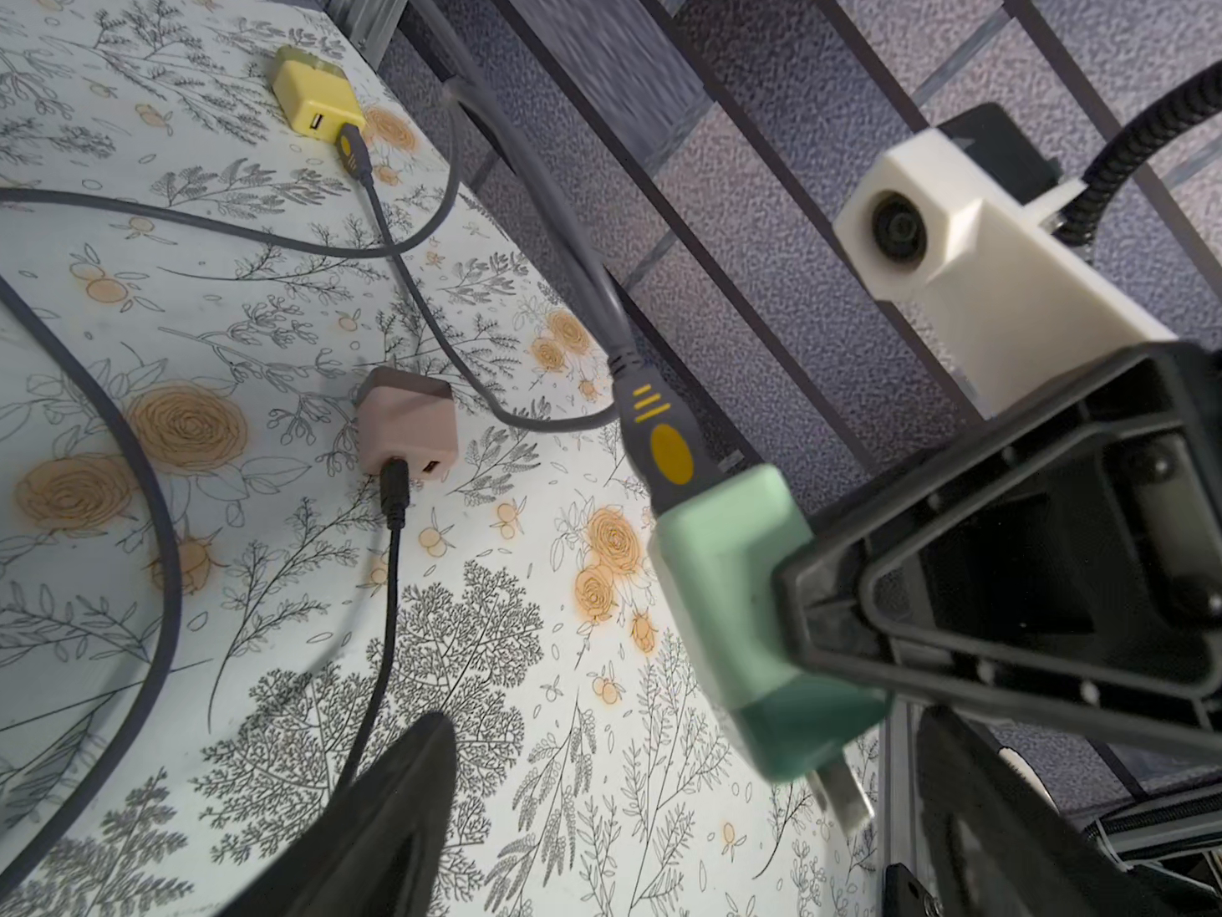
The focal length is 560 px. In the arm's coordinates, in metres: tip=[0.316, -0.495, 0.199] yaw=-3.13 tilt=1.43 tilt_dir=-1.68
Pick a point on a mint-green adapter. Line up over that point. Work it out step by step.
Mint-green adapter: at (737, 609)
Going straight down, the gripper lands at: (679, 731)
Error right in the picture ≈ -0.005 m, after correcting for the viewing angle (in raw pixels, the point is right of the landing spot)
Error up in the picture ≈ 0.011 m
Picture right, in the arm's axes = (cos(yaw), sin(yaw)) = (cos(-3.13), sin(-3.13)) = (-1.000, -0.012)
Picture up, in the arm's axes = (-sin(yaw), cos(yaw)) = (0.012, -1.000)
Move = error right × picture right + error up × picture up = -0.005 × (-1.000, -0.012) + 0.011 × (0.012, -1.000) = (0.005, -0.011) m
New position = tip + move = (0.316, -0.495) + (0.005, -0.011) = (0.321, -0.506) m
Distance to move = √(0.005² + (-0.011)²) = 0.012 m
Lined up to begin with (within 0.02 m)? 0.012 < 0.02, so yes
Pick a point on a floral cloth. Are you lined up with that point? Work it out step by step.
Floral cloth: at (43, 609)
Going straight down, the gripper lands at: (679, 731)
Error right in the picture ≈ -0.114 m
Error up in the picture ≈ 0.058 m
Picture right, in the arm's axes = (cos(yaw), sin(yaw)) = (cos(-3.13), sin(-3.13)) = (-1.000, -0.012)
Picture up, in the arm's axes = (-sin(yaw), cos(yaw)) = (0.012, -1.000)
Move = error right × picture right + error up × picture up = -0.114 × (-1.000, -0.012) + 0.058 × (0.012, -1.000) = (0.115, -0.057) m
New position = tip + move = (0.316, -0.495) + (0.115, -0.057) = (0.431, -0.552) m
Distance to move = √(0.115² + (-0.057)²) = 0.128 m
Lined up (within 0.02 m)? 0.128 ≥ 0.02, so no
